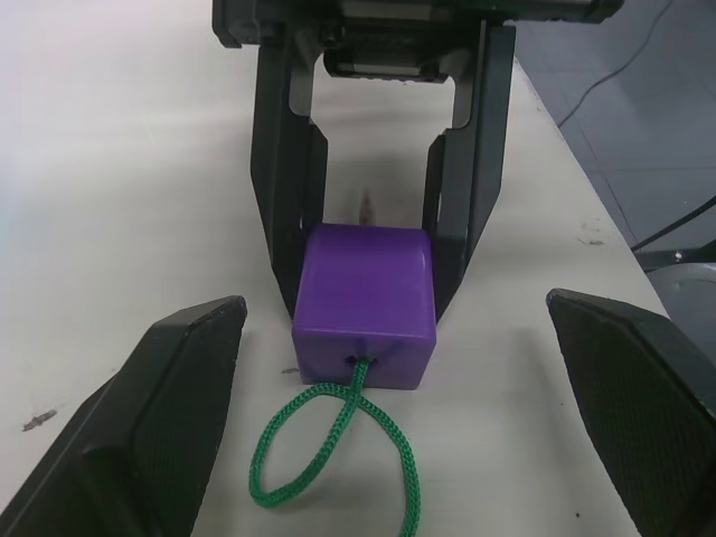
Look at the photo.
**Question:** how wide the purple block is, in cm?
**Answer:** 2.9 cm

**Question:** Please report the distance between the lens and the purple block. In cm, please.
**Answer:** 9.2 cm

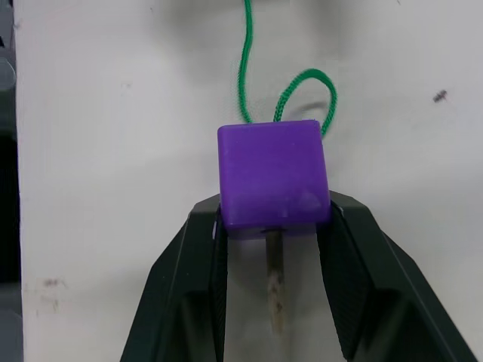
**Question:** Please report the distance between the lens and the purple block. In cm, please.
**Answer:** 7.7 cm

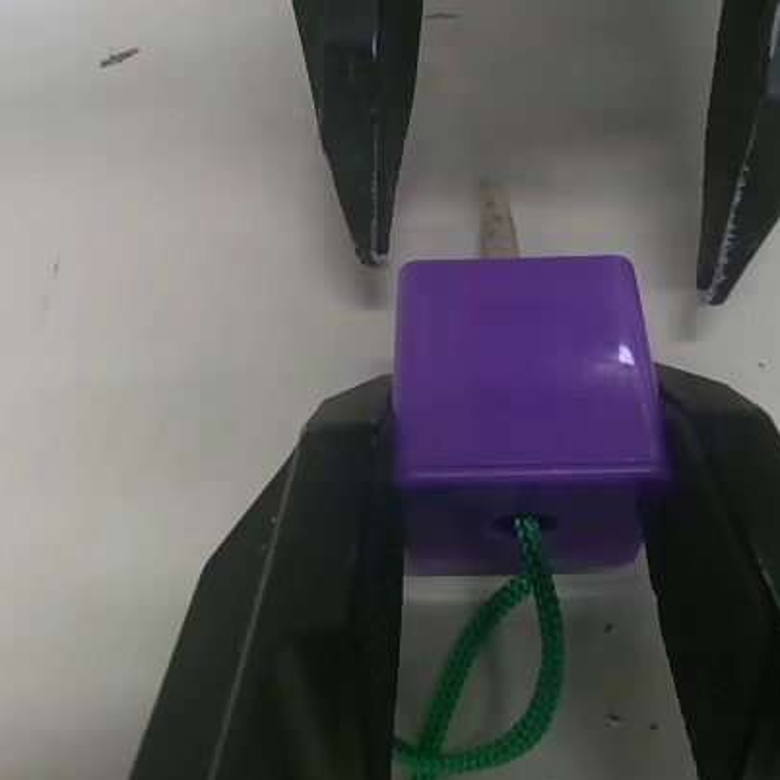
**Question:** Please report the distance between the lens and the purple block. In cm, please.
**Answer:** 7.9 cm

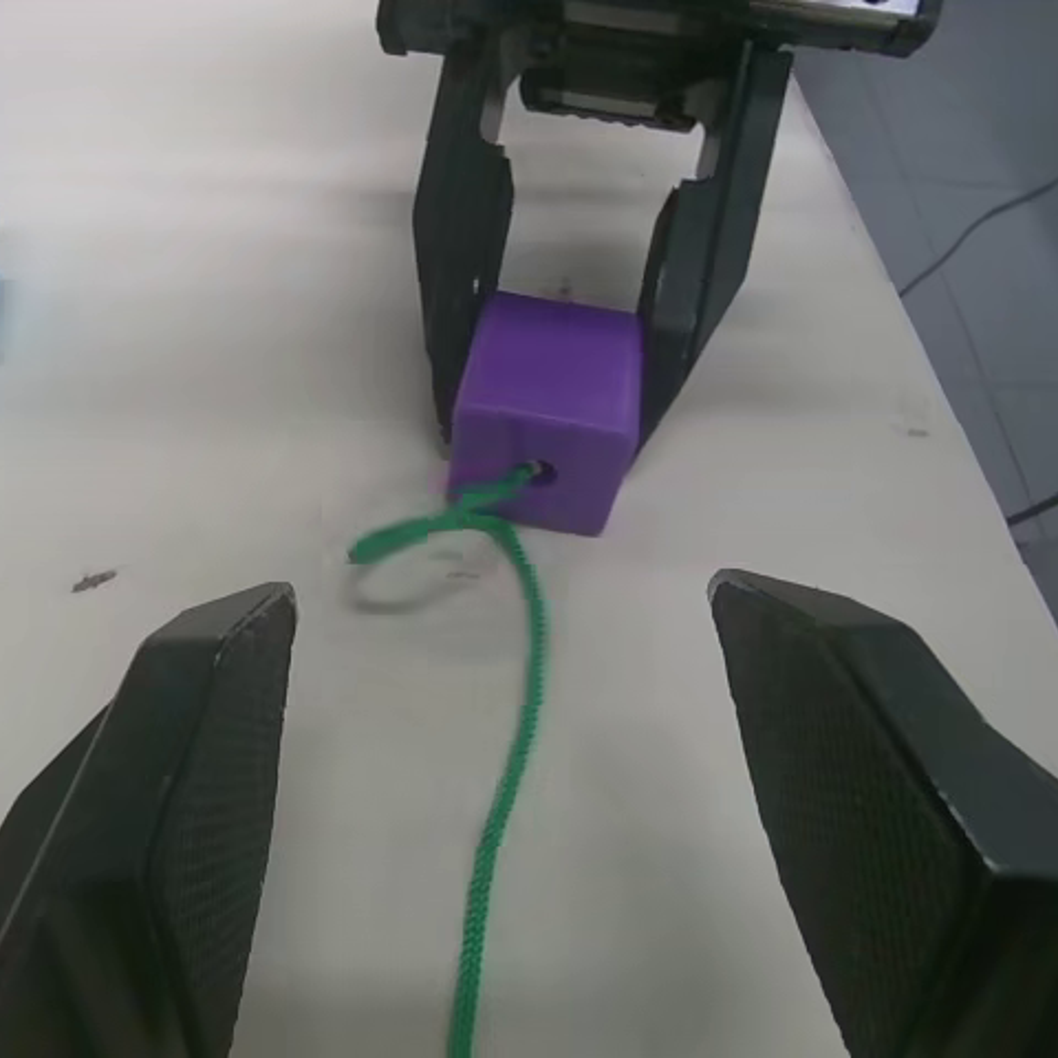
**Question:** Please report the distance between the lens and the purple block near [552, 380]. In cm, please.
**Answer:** 14.1 cm

